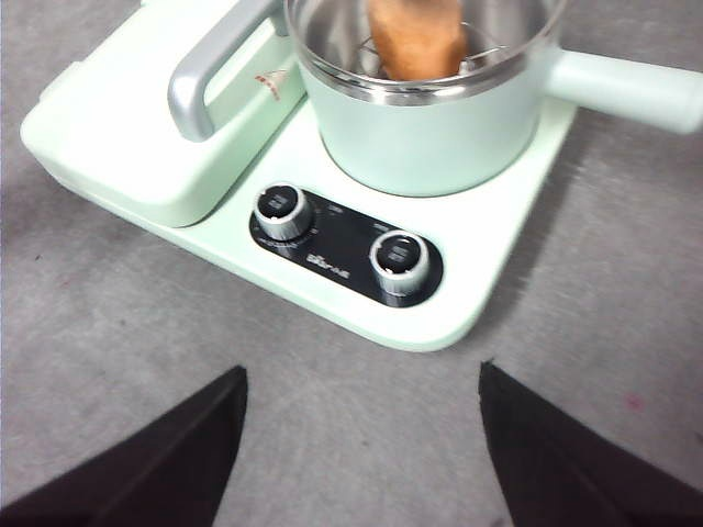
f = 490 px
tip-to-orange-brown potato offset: 3.3 centimeters right; 9.0 centimeters up; 20.6 centimeters forward
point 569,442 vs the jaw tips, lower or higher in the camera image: lower
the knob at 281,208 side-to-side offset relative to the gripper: 4.9 centimeters left
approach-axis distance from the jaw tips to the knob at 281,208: 19.5 centimeters
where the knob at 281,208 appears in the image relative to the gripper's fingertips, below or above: above
